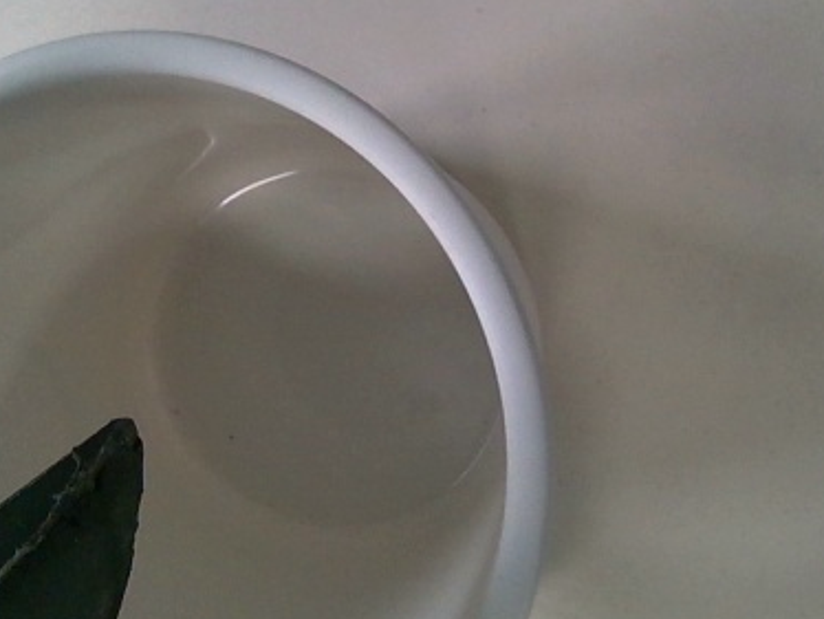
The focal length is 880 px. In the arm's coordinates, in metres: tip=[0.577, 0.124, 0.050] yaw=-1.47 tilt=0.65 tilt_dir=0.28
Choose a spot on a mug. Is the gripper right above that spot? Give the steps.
Mug: at (265, 208)
Spot straight below the gripper: (503, 449)
Error right in the image ≈ -0.054 m
Error up in the image ≈ 0.040 m
Image right, in the arm's axes = (cos(yaw), sin(yaw)) = (cos(-1.47), sin(-1.47)) = (0.101, -0.995)
Image up, in the arm's axes = (-sin(yaw), cos(yaw)) = (0.995, 0.101)
Move = error right · image right + error up · image up = -0.054 · (0.101, -0.995) + 0.040 · (0.995, 0.101) = (0.034, 0.058) m
New position = tip + move = (0.577, 0.124) + (0.034, 0.058) = (0.611, 0.182) m
Length of the move = √(0.034² + 0.058²) = 0.067 m
Lined up (within 0.02 m)? 0.067 ≥ 0.02, so no
